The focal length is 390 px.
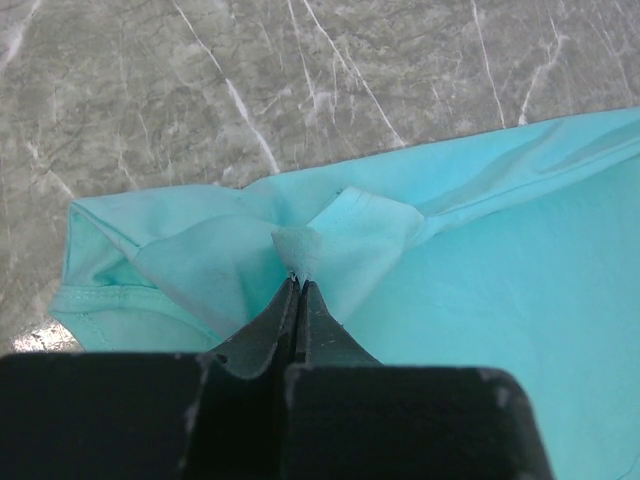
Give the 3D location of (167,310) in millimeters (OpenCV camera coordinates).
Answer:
(-91, 41, 234)

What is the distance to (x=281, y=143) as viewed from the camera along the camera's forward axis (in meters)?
0.287

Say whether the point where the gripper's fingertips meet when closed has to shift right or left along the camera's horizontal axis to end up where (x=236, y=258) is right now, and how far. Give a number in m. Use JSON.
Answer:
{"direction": "left", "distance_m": 0.042}

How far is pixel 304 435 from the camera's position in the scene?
0.030 meters

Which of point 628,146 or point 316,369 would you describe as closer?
point 316,369

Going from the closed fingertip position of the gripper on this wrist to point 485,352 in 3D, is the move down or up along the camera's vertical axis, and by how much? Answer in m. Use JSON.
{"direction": "down", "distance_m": 0.072}

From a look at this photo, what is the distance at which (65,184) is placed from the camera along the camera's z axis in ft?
0.756

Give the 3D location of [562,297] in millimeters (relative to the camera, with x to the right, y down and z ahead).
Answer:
(228, 51, 363)

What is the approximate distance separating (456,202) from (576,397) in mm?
213

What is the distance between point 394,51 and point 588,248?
27.2cm

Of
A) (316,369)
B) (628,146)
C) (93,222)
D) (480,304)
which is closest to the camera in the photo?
(316,369)

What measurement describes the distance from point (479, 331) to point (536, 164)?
0.163 meters

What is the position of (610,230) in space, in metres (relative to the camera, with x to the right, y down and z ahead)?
(0.307, -0.013, 0.407)

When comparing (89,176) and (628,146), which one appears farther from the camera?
(628,146)

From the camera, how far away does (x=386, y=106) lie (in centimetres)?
32.8

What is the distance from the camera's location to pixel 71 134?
9.30 inches

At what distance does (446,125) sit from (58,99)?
0.297 metres

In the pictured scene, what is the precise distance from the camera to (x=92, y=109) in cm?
24.3

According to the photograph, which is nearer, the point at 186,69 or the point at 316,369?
the point at 316,369

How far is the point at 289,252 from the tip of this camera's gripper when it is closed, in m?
0.017

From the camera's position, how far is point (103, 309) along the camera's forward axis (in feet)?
0.733

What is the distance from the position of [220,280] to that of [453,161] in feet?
0.740

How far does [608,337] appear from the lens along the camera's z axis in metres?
0.378

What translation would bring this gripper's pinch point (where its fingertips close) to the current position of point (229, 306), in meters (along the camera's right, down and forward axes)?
(-0.045, 0.019, 0.073)

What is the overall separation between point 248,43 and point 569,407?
40.9 centimetres

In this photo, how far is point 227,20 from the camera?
0.288 meters

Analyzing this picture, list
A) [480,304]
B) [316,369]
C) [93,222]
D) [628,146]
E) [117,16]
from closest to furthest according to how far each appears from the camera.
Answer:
[316,369], [93,222], [117,16], [480,304], [628,146]
